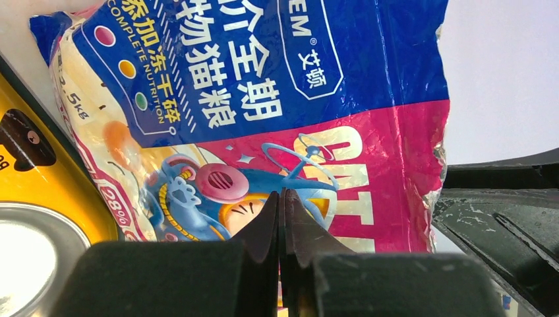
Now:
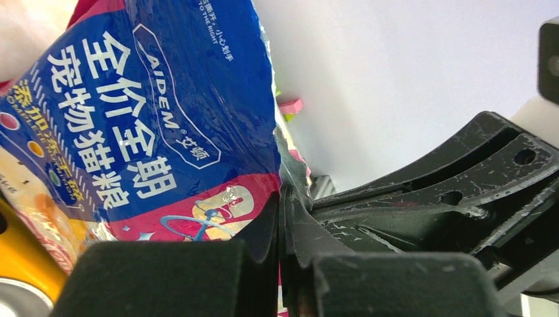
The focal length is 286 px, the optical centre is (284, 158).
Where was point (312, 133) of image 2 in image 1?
hidden
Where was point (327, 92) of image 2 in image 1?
hidden
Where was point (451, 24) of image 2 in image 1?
[531, 16]
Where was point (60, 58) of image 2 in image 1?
out of view
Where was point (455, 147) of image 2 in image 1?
moved
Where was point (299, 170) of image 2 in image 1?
moved
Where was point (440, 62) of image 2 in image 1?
[508, 58]
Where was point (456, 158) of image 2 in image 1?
moved
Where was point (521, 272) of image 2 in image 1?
out of view
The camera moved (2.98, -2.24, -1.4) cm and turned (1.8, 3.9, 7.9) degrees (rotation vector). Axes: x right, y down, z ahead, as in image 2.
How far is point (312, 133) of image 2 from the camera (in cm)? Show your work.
Same point in image 1: hidden, so can't triangulate
Depth by eye ≈ 70.6 cm
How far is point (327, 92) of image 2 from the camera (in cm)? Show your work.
Same point in image 1: hidden, so can't triangulate
Depth by eye ≈ 61.8 cm
